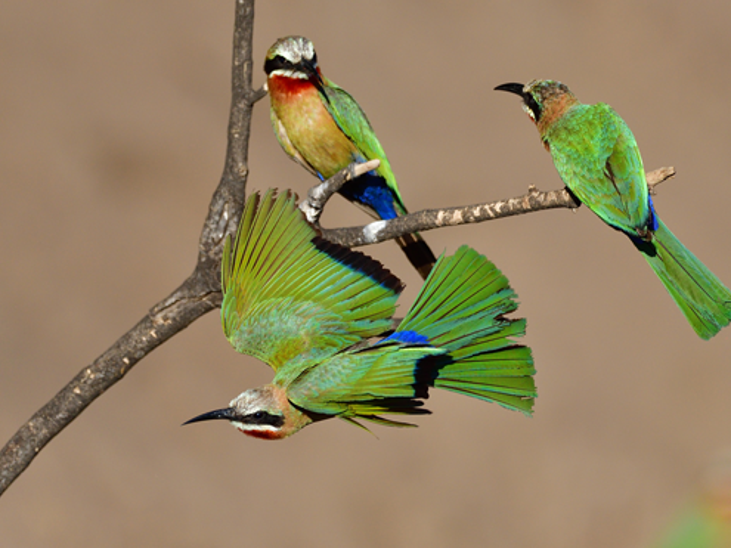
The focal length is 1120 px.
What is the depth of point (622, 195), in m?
0.687
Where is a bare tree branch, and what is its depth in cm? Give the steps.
Location: (462, 214)
Endpoints: (324, 235), (675, 173)
Size in the image = sqrt((675 - 324)**2 + (235 - 173)**2) = 356 px
Actual size ~ 23.0 cm
Distance = focal length * actual size / size in the image = 1120 * 23.0 / 356 = 72.4 cm
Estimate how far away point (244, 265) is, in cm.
70.7
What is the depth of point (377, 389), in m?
0.606
